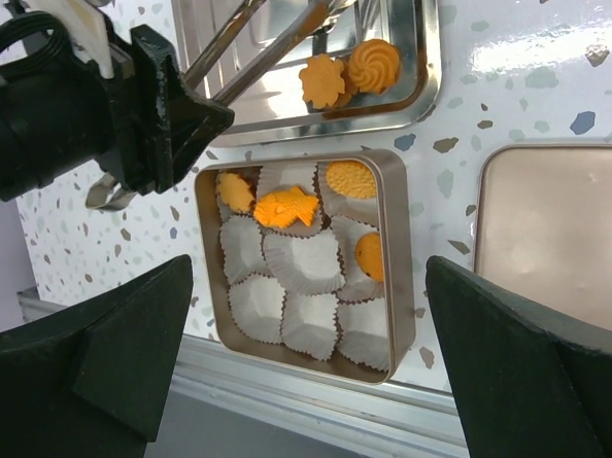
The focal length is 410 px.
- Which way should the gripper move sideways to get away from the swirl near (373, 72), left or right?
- left
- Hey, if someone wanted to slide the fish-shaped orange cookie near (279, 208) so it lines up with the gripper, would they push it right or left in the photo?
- right
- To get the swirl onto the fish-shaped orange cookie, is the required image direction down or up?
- down
